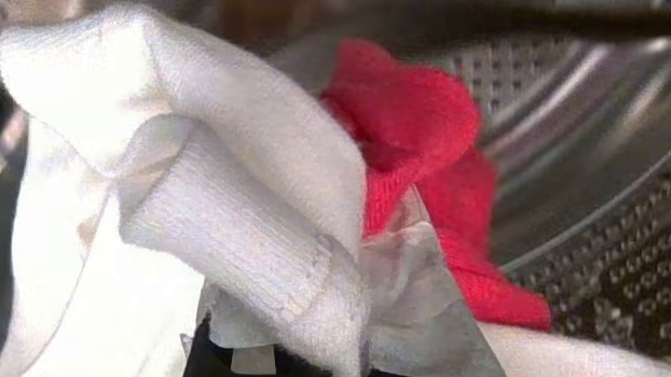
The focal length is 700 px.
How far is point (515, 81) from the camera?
423mm

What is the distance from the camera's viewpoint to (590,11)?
411mm

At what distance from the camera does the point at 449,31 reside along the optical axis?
1.395 ft

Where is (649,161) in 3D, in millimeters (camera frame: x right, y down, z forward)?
(170, -15, 400)

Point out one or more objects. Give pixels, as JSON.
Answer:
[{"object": "red garment", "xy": [426, 126]}, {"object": "white shirt", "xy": [209, 148]}]

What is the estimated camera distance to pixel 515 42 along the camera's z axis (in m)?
0.42

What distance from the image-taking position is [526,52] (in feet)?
1.38

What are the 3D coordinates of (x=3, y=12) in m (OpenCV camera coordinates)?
(-0.190, -0.101, 0.377)

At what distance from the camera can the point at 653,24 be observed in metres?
0.40

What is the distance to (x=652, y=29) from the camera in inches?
15.81

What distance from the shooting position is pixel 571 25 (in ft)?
1.36
